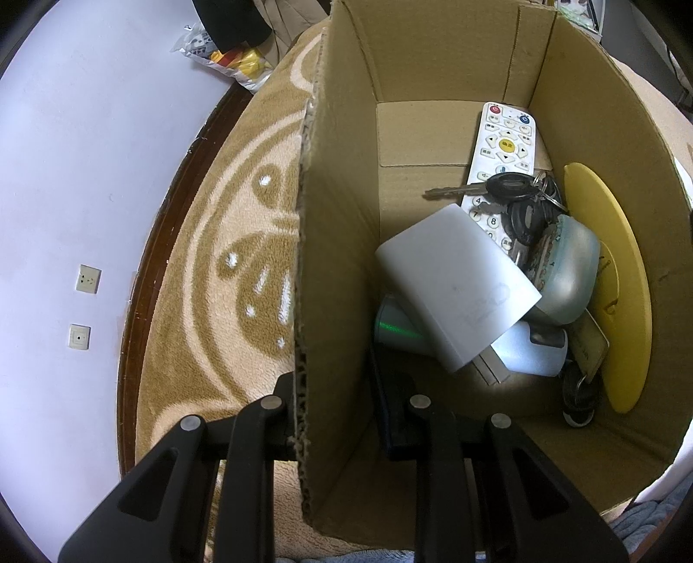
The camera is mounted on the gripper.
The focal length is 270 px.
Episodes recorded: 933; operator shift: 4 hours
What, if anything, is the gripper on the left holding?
Nothing that can be seen

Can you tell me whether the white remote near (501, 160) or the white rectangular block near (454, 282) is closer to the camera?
white rectangular block

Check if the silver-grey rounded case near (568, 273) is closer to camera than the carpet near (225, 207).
Yes.

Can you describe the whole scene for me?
An open cardboard box full of small household items, including a white remote, some keys, a white block and a yellow disc-like object, takes up much of the view. Beside it is a fuzzy brown and tan patterned textile, with a pale wall further to the left. Black gripper parts reach in from the bottom edge.

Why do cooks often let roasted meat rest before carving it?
Resting helps the meat keep more of its juices when it is cut.

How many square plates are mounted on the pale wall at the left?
There are two square plates on the wall.

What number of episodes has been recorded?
933 episodes

